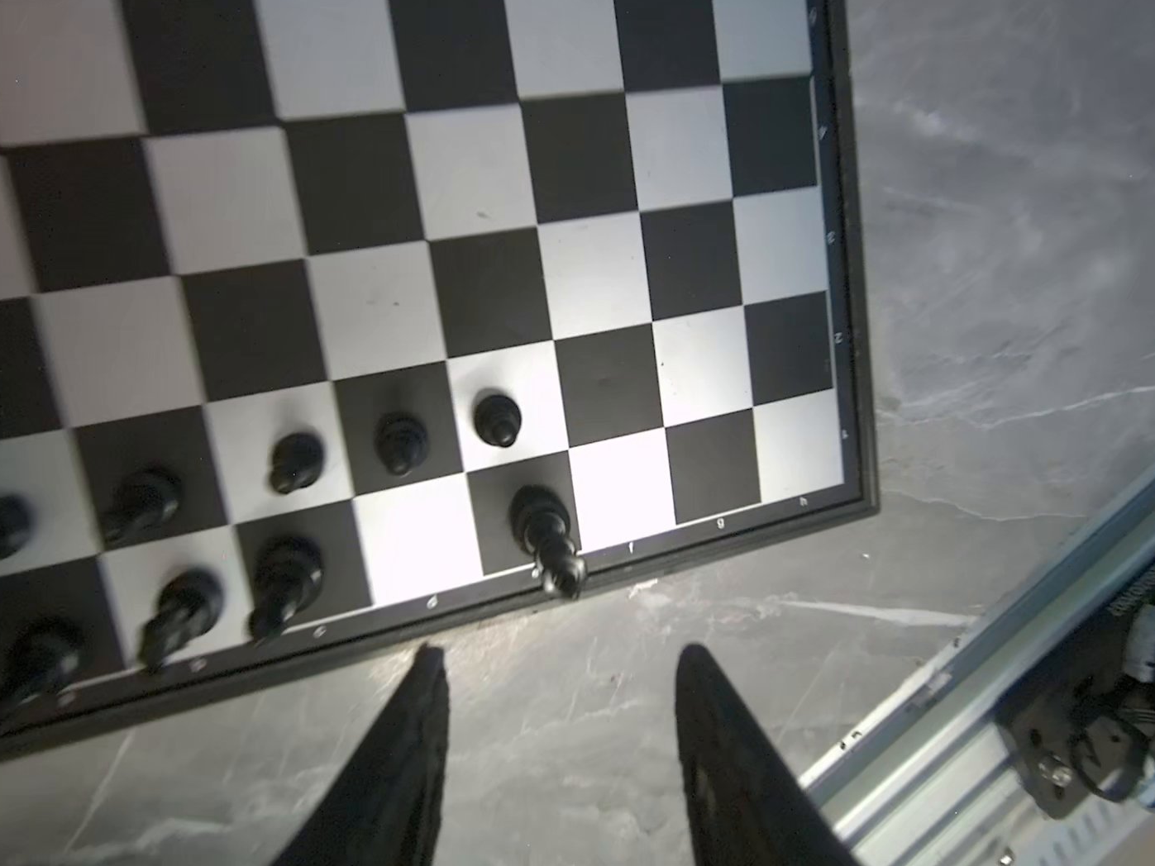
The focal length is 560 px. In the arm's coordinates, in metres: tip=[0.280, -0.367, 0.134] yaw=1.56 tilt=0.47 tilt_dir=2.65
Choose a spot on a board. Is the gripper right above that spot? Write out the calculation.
Board: at (279, 156)
Going straight down, the gripper lands at: (494, 508)
Error right in the image ≈ -0.062 m
Error up in the image ≈ 0.103 m
Image right, in the arm's axes = (cos(yaw), sin(yaw)) = (cos(1.56), sin(1.56)) = (0.011, 1.000)
Image up, in the arm's axes = (-sin(yaw), cos(yaw)) = (-1.000, 0.011)
Move = error right * image right + error up * image up = -0.062 * (0.011, 1.000) + 0.103 * (-1.000, 0.011) = (-0.104, -0.061) m
Goal = tip + move = (0.280, -0.367) + (-0.104, -0.061) = (0.176, -0.428) m
Length of the move = sqrt((-0.104)^2 + (-0.061)^2) = 0.121 m
Lined up (within 0.02 m)? 0.121 >= 0.02, so no
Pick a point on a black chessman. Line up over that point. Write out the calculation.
Black chessman: at (184, 617)
Going straight down, the gripper lands at: (494, 508)
Error right in the image ≈ -0.088 m
Error up in the image ≈ -0.020 m
Image right, in the arm's axes = (cos(yaw), sin(yaw)) = (cos(1.56), sin(1.56)) = (0.011, 1.000)
Image up, in the arm's axes = (-sin(yaw), cos(yaw)) = (-1.000, 0.011)
Move = error right * image right + error up * image up = -0.088 * (0.011, 1.000) + (-0.020) * (-1.000, 0.011) = (0.019, -0.088) m
Goal = tip + move = (0.280, -0.367) + (0.019, -0.088) = (0.299, -0.455) m
Length of the move = sqrt(0.019^2 + (-0.088)^2) = 0.090 m
Lined up to begin with (within 0.02 m)? 0.090 >= 0.02, so no
